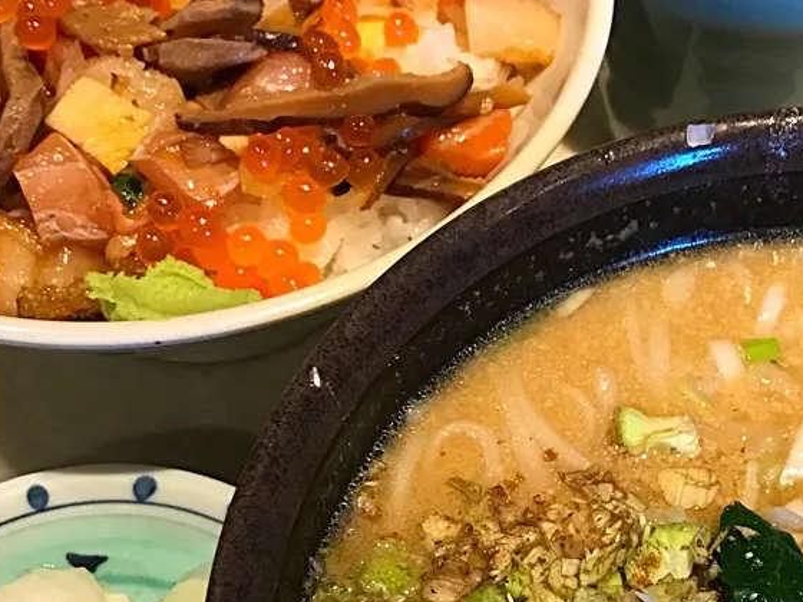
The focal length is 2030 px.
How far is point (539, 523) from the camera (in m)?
0.334
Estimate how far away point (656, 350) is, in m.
0.359
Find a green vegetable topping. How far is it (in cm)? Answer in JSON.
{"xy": [767, 601], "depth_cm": 31.8}
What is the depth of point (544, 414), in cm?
35.2
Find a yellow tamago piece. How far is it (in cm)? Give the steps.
Position in the image: (101, 122)
Endpoints: (60, 96), (136, 148)
Size in pixels = √((136 - 60)² + (148 - 96)²) = 92 px
Real size ≈ 1.8 cm
Distance from the camera = focal length · real size / size in pixels = 2030 · 1.8 / 92 = 39.7 cm
